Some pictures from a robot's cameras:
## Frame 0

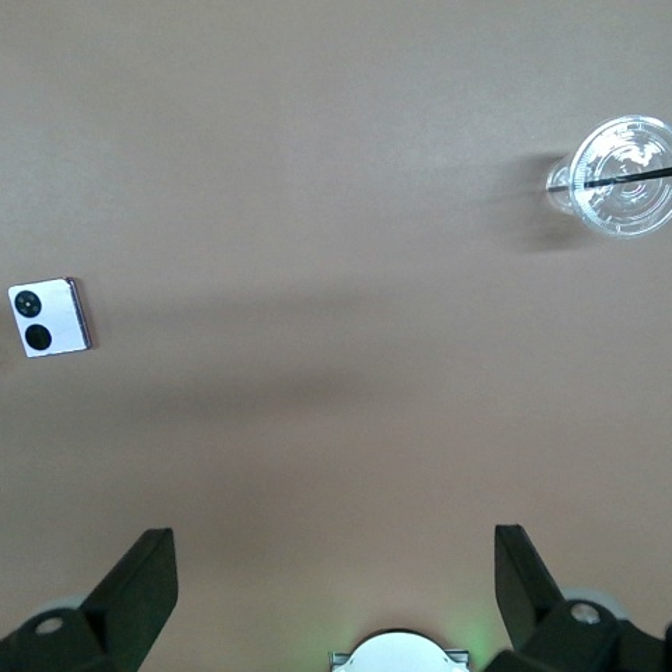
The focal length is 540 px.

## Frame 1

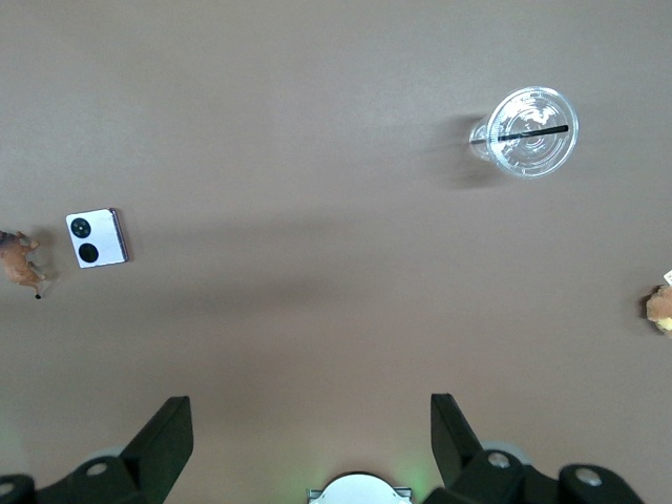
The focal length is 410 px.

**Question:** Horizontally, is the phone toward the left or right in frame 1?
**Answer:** left

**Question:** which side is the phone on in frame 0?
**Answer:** left

